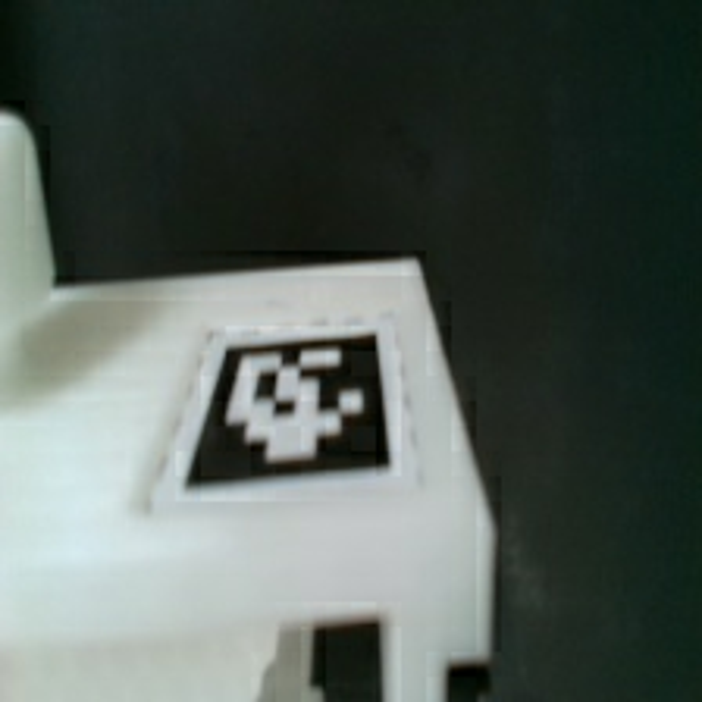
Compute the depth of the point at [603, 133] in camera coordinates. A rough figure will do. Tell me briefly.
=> In this image, the depth of the point at [603, 133] is roughly 13 cm.
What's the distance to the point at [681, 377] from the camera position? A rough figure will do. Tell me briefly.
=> In camera coordinates, the point at [681, 377] has a depth of 14 cm.
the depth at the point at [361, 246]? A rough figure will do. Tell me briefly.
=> The estimated depth of the point at [361, 246] from the camera is 13 cm.
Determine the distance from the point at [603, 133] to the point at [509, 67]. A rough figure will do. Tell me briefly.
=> The estimated distance from the point at [509, 67] to the point at [603, 133] is 3 cm.
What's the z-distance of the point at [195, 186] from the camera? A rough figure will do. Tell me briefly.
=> The distance from the camera to the point at [195, 186] is 13 cm.
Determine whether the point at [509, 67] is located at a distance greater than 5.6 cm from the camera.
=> yes
